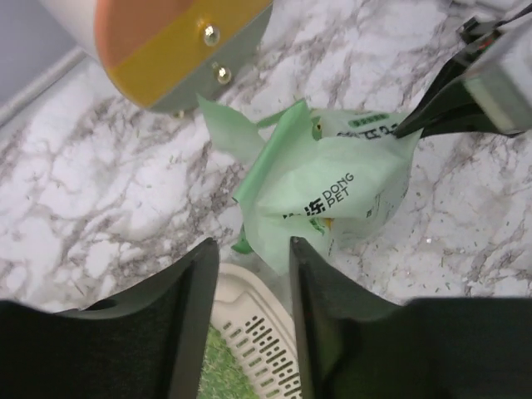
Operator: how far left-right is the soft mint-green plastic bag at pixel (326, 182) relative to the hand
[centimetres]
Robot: Approximately 5.3 centimetres right.
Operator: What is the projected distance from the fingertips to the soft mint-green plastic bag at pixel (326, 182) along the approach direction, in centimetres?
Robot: 9.6 centimetres ahead.
